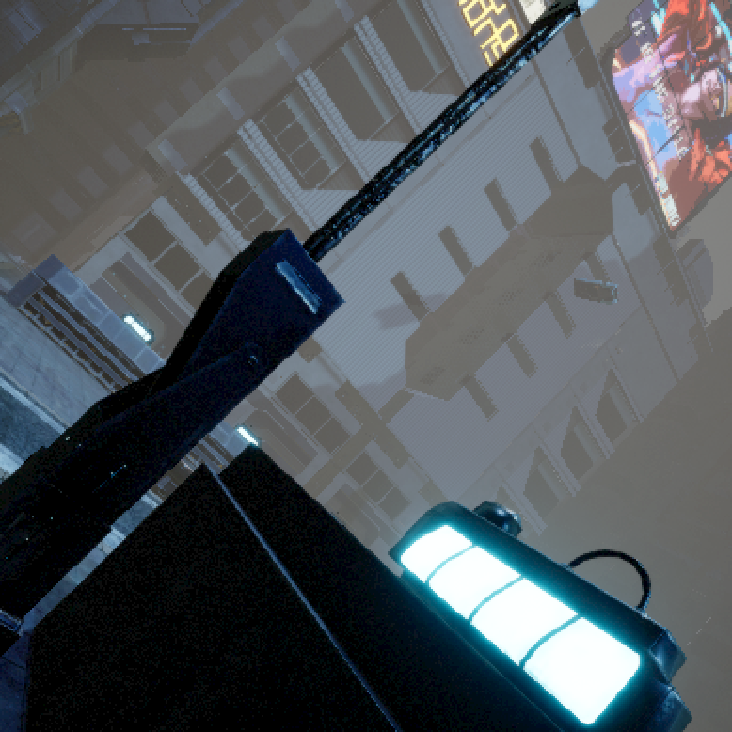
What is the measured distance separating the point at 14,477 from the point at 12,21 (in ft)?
124

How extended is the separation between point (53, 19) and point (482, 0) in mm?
33596

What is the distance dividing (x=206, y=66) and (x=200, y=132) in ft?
45.8

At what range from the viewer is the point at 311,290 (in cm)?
385

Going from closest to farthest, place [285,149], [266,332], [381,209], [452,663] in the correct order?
[452,663], [266,332], [285,149], [381,209]

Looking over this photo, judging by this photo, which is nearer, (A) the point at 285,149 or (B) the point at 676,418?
(A) the point at 285,149

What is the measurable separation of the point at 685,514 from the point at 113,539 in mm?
72031

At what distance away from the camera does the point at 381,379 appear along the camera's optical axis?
54.2 metres

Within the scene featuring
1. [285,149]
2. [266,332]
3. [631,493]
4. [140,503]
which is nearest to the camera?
[266,332]

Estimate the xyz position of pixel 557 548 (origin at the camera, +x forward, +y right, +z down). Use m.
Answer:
(68.28, 22.67, 21.77)

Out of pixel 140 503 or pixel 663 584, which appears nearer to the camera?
pixel 140 503

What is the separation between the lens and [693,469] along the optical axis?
69.8 metres

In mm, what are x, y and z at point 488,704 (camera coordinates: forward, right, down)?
(1765, 389, 1079)

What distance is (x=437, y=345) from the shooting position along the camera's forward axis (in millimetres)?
67571

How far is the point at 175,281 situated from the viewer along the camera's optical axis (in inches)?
1807

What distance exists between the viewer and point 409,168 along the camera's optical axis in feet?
13.5

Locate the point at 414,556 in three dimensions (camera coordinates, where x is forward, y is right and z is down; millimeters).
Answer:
(2413, 204, 800)

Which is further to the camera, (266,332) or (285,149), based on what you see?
(285,149)

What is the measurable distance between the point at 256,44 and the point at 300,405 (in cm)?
3470

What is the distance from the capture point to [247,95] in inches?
1945

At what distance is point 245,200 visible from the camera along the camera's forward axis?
157ft

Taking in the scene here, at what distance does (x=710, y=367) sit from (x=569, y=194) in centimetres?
2903

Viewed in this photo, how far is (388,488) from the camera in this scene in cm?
5636
